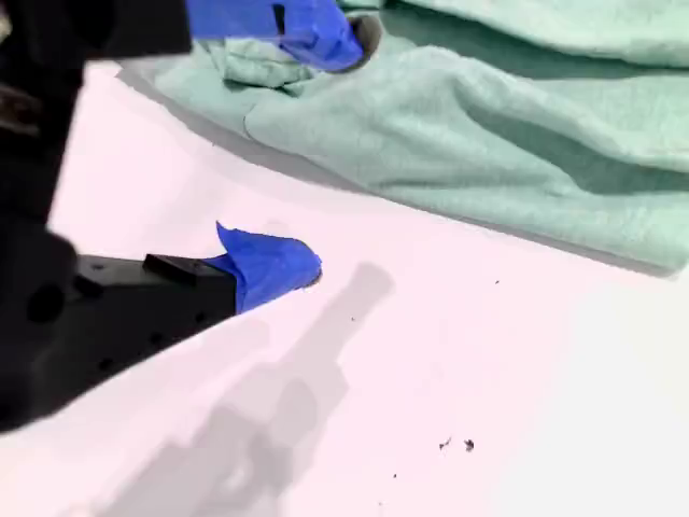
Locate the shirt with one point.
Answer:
[484, 129]

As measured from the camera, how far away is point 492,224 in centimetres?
17.5
